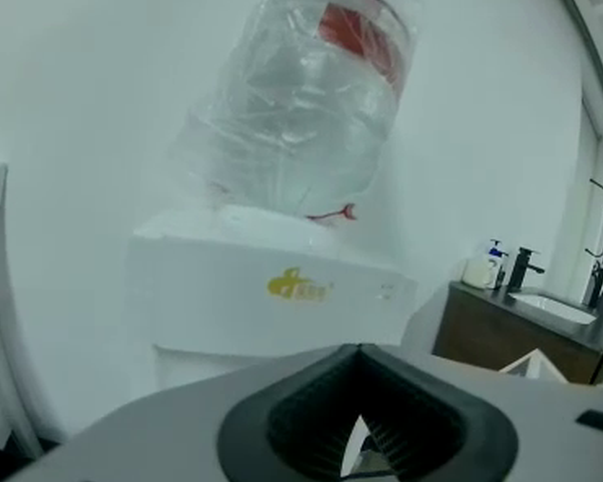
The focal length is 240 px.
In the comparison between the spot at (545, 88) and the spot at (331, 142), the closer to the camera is the spot at (331, 142).
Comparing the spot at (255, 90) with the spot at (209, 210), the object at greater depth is the spot at (209, 210).
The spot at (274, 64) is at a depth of 22.0 cm.
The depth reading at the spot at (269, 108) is 22.8 cm.
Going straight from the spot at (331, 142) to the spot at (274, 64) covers 10.1 cm.
